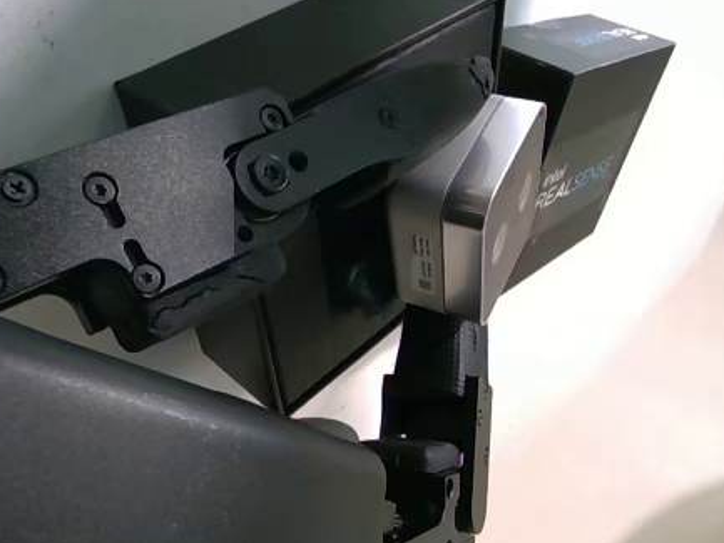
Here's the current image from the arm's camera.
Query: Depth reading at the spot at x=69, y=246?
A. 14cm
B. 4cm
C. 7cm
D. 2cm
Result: C. 7cm
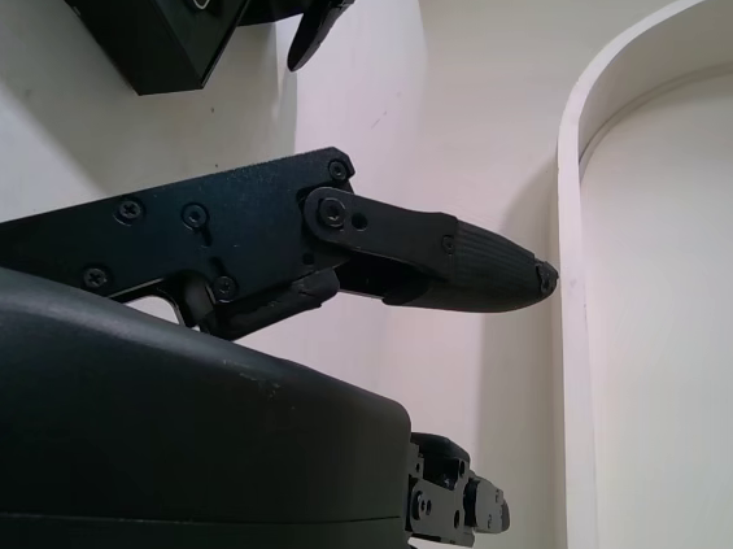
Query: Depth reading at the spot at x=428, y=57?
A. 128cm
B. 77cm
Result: A. 128cm
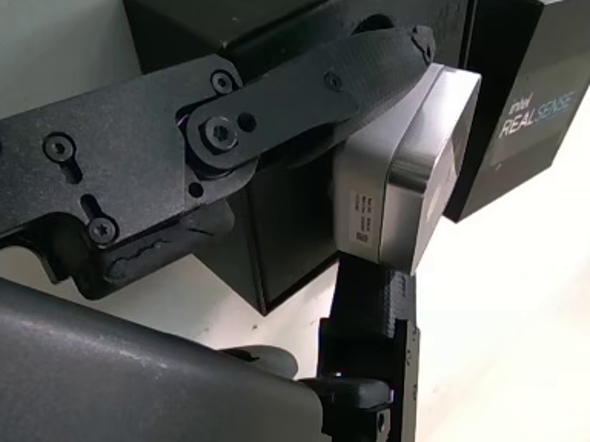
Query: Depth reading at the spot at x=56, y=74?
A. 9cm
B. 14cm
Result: B. 14cm
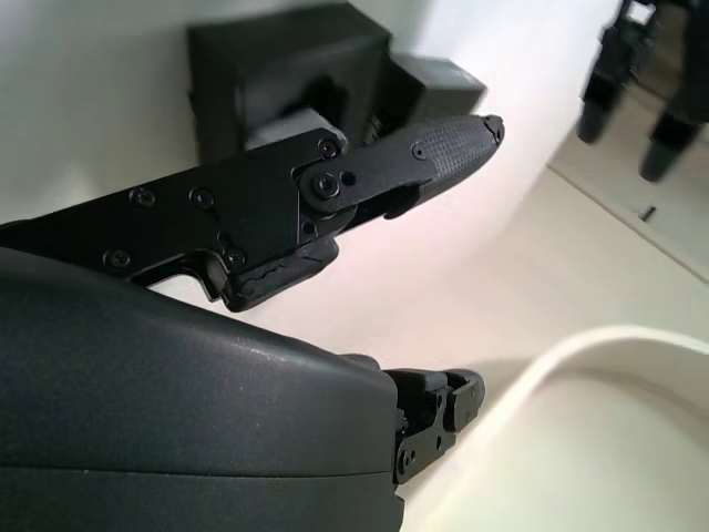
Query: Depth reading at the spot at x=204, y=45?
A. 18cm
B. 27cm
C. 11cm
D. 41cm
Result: A. 18cm
